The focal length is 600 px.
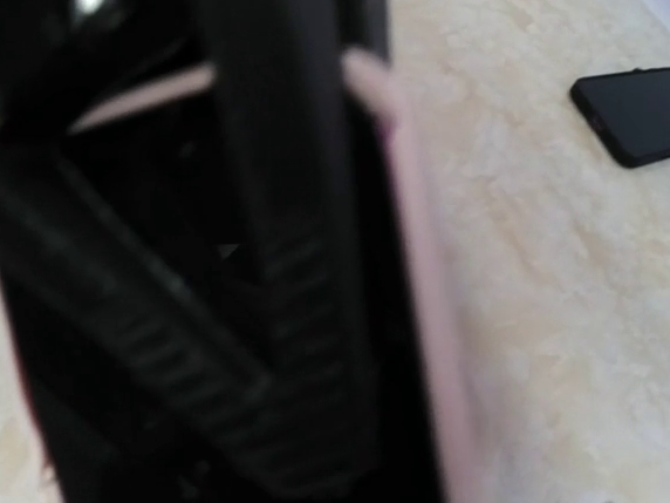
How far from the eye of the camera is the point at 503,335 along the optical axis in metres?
0.292

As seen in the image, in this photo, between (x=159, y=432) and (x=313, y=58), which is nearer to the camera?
(x=313, y=58)

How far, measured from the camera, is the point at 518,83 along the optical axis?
0.394 metres

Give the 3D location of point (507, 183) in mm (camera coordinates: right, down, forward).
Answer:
(102, -40, 344)

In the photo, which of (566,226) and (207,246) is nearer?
(207,246)

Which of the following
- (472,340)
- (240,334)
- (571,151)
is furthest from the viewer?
(571,151)

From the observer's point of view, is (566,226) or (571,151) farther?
(571,151)

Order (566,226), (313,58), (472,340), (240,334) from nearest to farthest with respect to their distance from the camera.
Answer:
1. (313,58)
2. (240,334)
3. (472,340)
4. (566,226)

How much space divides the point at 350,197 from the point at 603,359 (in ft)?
0.936

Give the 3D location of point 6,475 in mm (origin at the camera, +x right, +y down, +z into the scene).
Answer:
(-123, 84, 199)

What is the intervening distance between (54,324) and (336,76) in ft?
0.194

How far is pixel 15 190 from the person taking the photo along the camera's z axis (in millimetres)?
68

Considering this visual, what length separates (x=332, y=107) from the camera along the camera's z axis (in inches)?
2.38

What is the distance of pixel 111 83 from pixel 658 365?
0.333 m

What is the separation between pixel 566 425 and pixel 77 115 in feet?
0.893

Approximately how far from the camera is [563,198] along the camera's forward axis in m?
0.352

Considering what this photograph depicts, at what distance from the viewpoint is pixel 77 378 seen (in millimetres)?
88

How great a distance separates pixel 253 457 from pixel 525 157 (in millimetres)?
324

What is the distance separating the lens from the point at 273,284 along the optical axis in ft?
0.215

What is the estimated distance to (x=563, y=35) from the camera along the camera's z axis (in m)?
0.444

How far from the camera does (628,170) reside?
38.6cm

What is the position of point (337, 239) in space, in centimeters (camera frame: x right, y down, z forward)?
(0.0, -0.1, 6.3)

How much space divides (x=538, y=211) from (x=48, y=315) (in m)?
0.303
